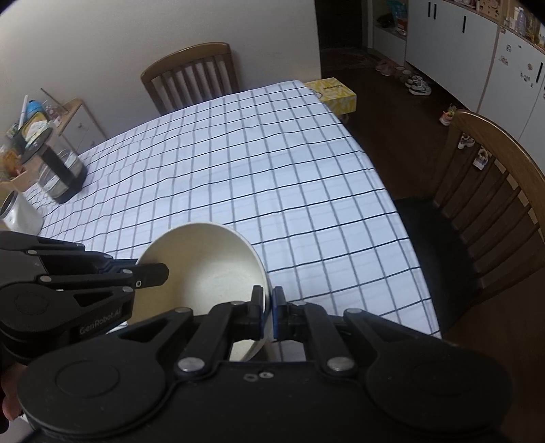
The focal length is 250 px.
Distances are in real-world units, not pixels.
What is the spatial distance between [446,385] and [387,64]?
2814 mm

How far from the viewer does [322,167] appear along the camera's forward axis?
42.0cm

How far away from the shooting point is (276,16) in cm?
86.5

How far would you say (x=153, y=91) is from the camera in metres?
1.01

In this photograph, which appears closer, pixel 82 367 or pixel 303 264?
pixel 82 367

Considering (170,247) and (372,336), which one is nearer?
(372,336)

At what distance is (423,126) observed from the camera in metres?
1.48

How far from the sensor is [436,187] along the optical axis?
676 mm

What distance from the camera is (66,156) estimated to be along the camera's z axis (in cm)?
48.2

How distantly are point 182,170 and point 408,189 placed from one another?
3.981 feet

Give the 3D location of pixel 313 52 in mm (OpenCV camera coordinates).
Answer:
(239, -931, 1063)

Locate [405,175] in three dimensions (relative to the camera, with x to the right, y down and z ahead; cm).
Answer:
(79.3, -32.5, 127.8)

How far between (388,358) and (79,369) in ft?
0.26

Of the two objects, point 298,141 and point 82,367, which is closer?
point 82,367

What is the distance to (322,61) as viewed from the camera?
7.127 feet

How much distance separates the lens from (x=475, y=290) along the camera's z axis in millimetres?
527

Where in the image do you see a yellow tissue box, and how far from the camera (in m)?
[335,94], 1.109 m

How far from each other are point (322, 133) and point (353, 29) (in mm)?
2814
